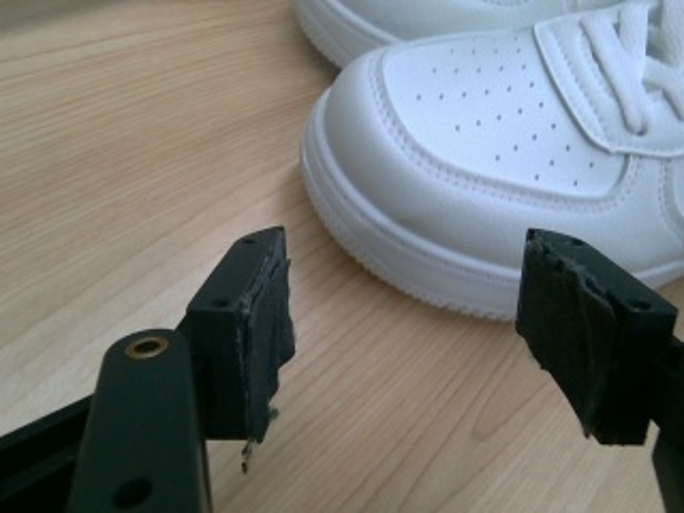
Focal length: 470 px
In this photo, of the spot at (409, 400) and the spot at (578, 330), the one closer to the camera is the spot at (578, 330).
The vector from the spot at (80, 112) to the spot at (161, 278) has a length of 7 centimeters.
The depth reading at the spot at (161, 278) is 16 centimeters.
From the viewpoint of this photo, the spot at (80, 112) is 18 centimeters away.
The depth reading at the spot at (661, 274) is 16 centimeters.
